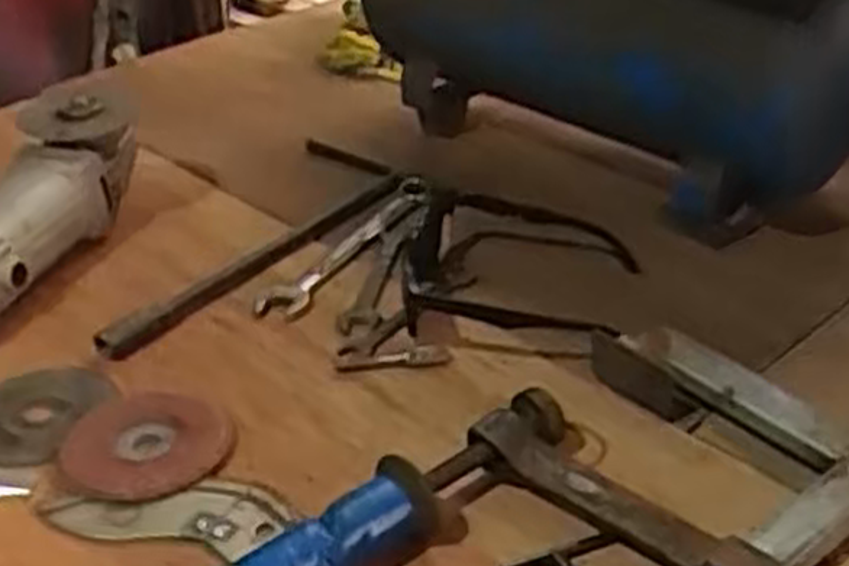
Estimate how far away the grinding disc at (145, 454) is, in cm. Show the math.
Edge pixels: (55, 467), (233, 422)
True size across the view: about 9.9 cm
Apparent size = sqrt((233 - 55)^2 + (467 - 422)^2) = 184 px
Focal length: about 1130 px
Depth = focal length * true size / apparent size = 1130 * 9.9 / 184 = 60.8 cm
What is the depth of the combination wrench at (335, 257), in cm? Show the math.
Edge pixels: (260, 317), (426, 185)
True size across the view: about 14.6 cm
Apparent size = sqrt((426 - 260)^2 + (317 - 185)^2) = 212 px
Depth = focal length * true size / apparent size = 1130 * 14.6 / 212 = 77.8 cm
